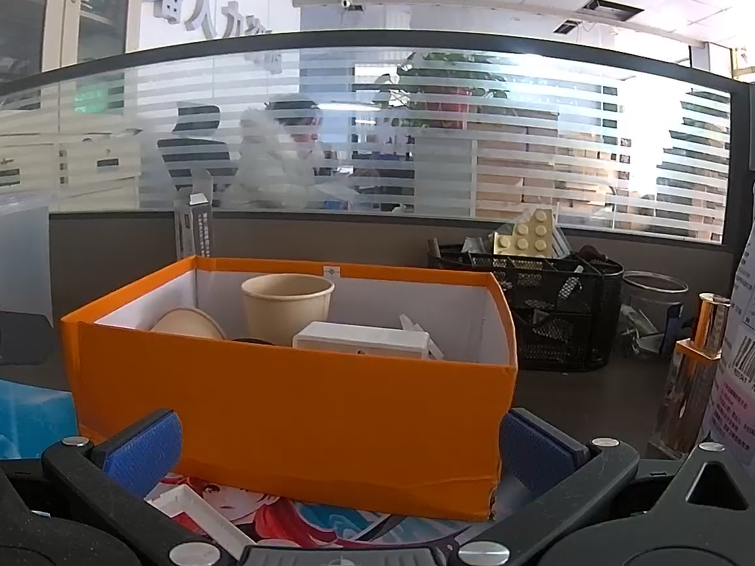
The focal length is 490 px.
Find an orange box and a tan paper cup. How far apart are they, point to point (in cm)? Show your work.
Orange box: at (397, 435), depth ≈ 24.4 cm
Tan paper cup: at (281, 305), depth ≈ 36.2 cm
Offset across the image ≈ 9.7 cm
Depth offset = 36.2 − 24.4 = 11.8 cm
Distance = √(offset across the image² + depth offset²) = √(9.7² + 11.8²) = 15.3 cm
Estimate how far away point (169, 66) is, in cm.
55.2
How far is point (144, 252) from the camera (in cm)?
61.7
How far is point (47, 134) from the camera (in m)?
0.610
